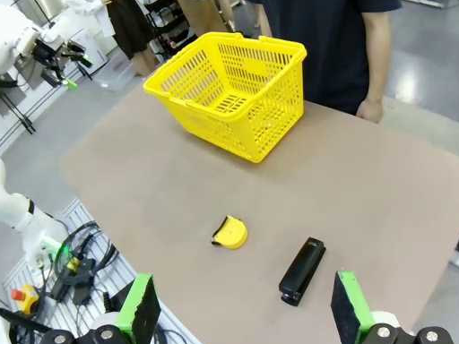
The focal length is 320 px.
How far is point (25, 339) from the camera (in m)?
0.776
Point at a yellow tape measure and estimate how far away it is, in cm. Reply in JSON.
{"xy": [229, 232], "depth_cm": 62.4}
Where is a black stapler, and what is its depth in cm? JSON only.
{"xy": [302, 270], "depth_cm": 51.3}
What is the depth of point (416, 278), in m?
0.472
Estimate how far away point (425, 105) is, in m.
1.855
